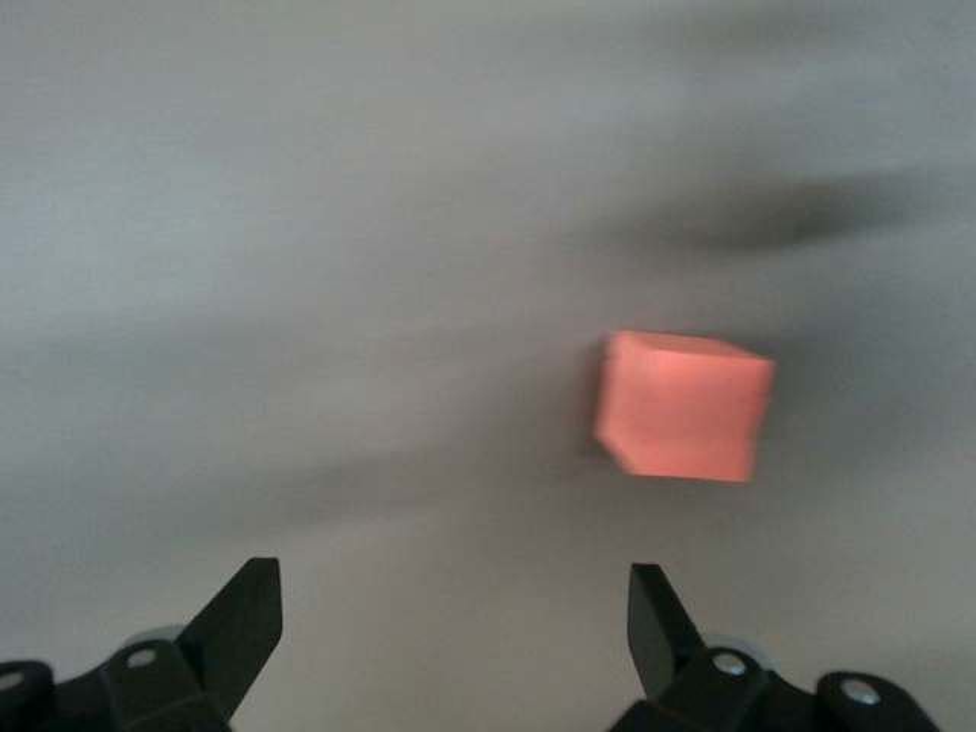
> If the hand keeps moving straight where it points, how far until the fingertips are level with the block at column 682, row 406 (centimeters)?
11.8
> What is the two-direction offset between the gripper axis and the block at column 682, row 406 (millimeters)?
right by 100, then up by 36
